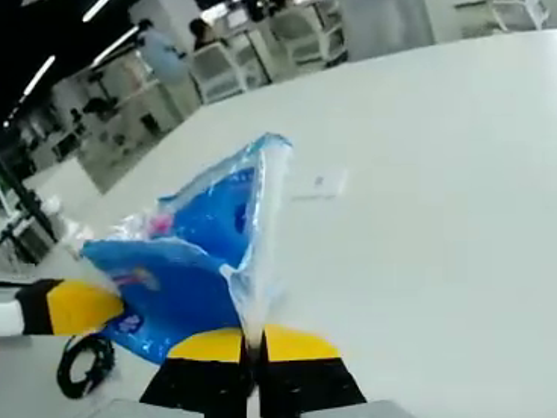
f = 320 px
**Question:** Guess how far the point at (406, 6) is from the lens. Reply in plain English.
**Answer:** About 115.6 centimeters from the camera.

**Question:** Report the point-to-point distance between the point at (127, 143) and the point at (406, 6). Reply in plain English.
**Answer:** roughly 478.3 centimeters

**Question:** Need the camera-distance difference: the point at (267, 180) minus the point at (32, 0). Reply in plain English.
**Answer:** Roughly -204.0 centimeters.

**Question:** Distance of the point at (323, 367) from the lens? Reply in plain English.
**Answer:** 7.9 centimeters, roughly.

